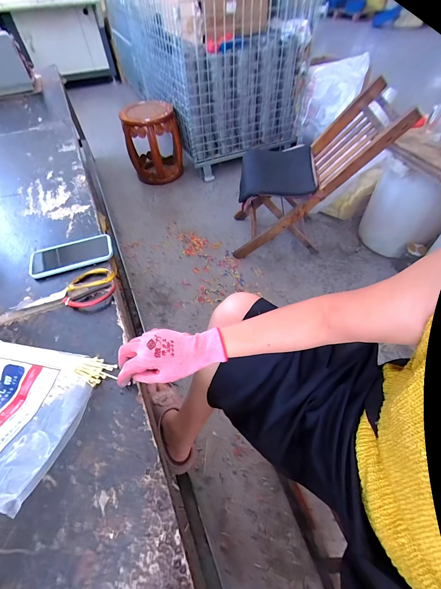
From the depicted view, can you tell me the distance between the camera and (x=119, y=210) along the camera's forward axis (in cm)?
145.7

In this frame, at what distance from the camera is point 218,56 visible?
1.230m

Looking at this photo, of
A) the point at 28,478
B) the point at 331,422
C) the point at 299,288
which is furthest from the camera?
the point at 299,288

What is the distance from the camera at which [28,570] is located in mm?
297

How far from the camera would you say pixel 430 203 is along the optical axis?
3.377 feet

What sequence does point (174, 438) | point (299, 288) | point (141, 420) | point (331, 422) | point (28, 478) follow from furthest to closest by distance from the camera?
point (299, 288) → point (174, 438) → point (331, 422) → point (141, 420) → point (28, 478)

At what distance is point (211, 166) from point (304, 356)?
150.6 centimetres

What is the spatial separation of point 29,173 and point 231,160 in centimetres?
116.6

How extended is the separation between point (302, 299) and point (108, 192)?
4.025 feet

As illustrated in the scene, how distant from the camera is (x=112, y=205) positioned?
4.776ft

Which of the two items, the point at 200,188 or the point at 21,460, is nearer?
the point at 21,460

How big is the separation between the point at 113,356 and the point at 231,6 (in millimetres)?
1658

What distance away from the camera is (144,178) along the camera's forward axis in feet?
5.372

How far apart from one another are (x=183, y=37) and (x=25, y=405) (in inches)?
61.16

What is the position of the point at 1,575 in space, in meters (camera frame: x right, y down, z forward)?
(-0.245, 0.314, 0.295)

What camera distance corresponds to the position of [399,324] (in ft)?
0.925

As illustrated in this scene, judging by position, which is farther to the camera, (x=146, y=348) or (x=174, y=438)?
(x=174, y=438)

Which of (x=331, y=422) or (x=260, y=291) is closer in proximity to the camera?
(x=331, y=422)

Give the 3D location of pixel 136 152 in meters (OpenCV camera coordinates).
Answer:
(-0.536, -0.907, 1.685)

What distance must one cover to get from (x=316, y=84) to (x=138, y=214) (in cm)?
129.0

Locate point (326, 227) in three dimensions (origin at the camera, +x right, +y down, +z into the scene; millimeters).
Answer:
(562, -357, 1403)

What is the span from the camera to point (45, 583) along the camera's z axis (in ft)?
0.951

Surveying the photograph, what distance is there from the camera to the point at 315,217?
1.432 metres
